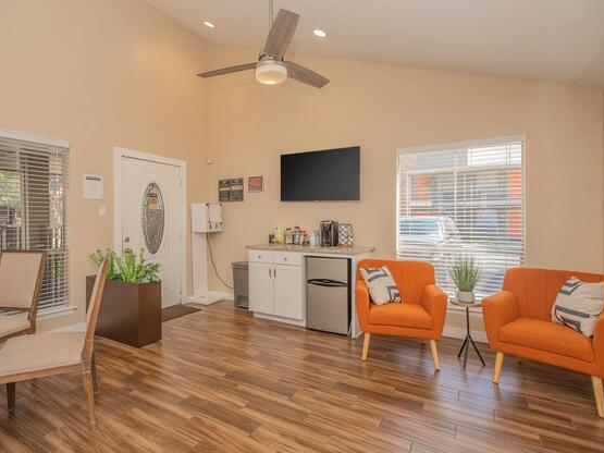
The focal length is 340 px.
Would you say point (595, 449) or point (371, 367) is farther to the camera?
point (371, 367)

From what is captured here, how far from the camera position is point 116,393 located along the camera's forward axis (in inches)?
100

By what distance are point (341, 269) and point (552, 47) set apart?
104 inches

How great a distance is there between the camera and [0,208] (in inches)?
126

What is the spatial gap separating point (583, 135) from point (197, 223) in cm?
479

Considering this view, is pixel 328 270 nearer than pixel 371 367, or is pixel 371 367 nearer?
pixel 371 367

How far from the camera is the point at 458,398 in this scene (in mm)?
2619

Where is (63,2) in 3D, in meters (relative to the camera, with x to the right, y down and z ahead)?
(-2.62, -2.46, 3.65)

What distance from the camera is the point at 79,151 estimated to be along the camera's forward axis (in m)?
3.87

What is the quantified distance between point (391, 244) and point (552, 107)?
206 cm

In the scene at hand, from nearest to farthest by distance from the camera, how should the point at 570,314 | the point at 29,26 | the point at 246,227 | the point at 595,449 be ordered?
the point at 595,449
the point at 570,314
the point at 29,26
the point at 246,227

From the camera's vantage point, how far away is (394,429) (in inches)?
86.9

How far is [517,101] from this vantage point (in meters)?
3.58

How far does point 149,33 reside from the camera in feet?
15.2

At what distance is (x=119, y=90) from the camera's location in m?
4.28

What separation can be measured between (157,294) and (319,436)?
235cm

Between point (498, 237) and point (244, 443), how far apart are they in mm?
3144

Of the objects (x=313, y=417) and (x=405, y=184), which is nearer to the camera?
(x=313, y=417)

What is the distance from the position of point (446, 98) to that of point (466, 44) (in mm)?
954

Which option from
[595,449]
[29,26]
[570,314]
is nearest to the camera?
[595,449]

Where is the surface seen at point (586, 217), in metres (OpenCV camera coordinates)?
(2.63, -0.09, 3.34)

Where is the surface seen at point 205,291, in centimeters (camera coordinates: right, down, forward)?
(-163, 108, 567)

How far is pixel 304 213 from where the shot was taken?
4879 mm
